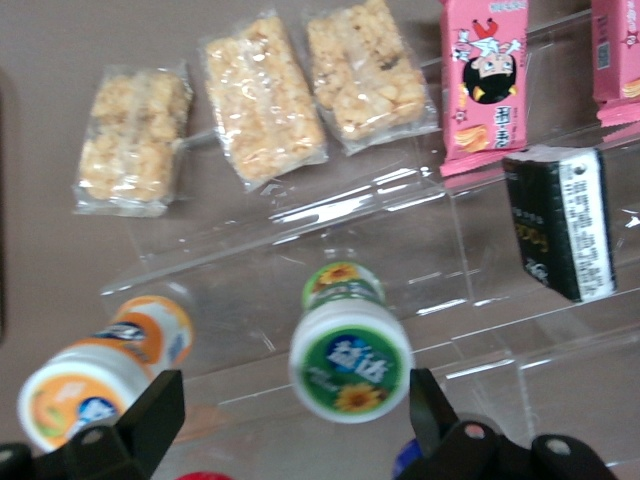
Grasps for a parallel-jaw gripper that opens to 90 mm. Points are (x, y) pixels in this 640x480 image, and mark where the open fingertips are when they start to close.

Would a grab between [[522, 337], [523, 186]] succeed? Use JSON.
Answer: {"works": false, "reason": "finger_hits_object"}

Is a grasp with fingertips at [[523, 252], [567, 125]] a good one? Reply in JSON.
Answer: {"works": false, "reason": "slips"}

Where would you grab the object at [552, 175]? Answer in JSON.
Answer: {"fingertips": [[475, 214], [619, 200]]}

